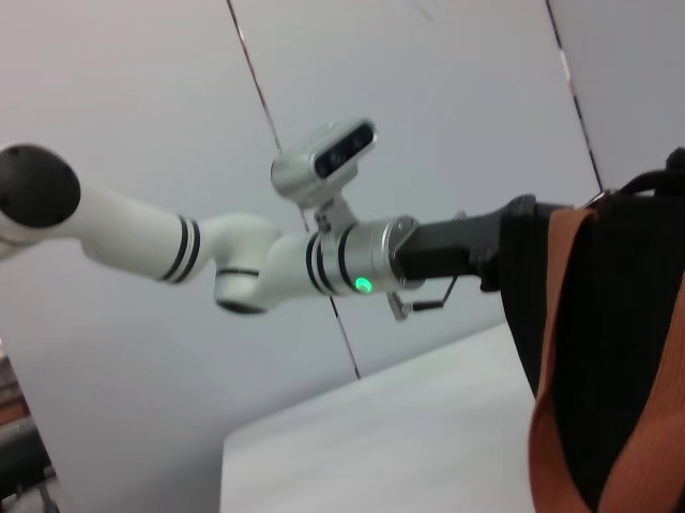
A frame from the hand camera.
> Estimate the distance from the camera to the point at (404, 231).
19.2 inches.
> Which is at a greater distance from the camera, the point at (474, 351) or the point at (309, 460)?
The point at (474, 351).
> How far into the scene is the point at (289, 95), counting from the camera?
32.2 inches.
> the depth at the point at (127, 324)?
31.9 inches.
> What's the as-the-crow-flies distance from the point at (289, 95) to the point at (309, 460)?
17.4 inches.
